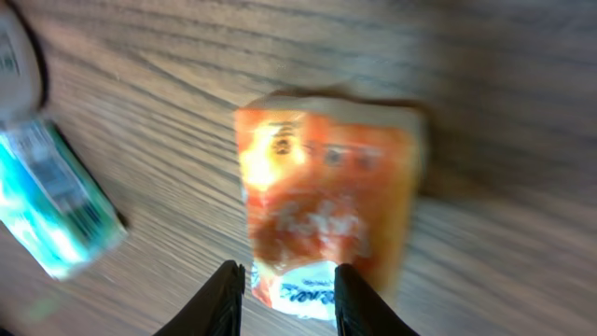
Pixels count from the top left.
**Question:** To drag the mint-green packet at [59, 217] away from the centre of the photo, which way should it be pulled, right or left?
**Answer:** left

**Question:** With the picture turned half a revolution, where would the mint-green packet at [59, 217] lie relative to the gripper, left or right?
**Answer:** right

